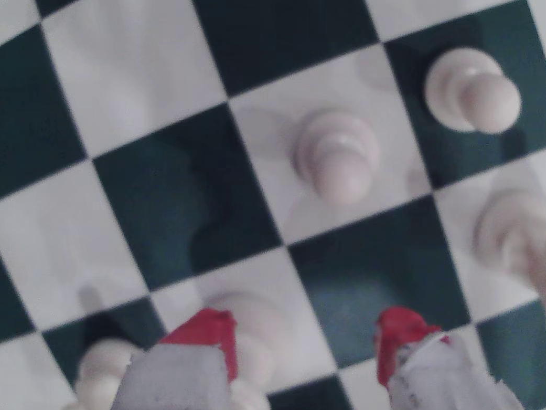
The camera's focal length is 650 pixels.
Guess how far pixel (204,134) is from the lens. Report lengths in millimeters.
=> approximately 150 millimetres
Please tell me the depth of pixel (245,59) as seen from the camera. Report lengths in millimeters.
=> approximately 145 millimetres
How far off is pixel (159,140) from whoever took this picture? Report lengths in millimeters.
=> approximately 151 millimetres
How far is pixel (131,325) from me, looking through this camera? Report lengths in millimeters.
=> approximately 165 millimetres
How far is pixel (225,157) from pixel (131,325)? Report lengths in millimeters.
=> approximately 52 millimetres
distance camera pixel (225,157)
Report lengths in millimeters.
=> approximately 151 millimetres
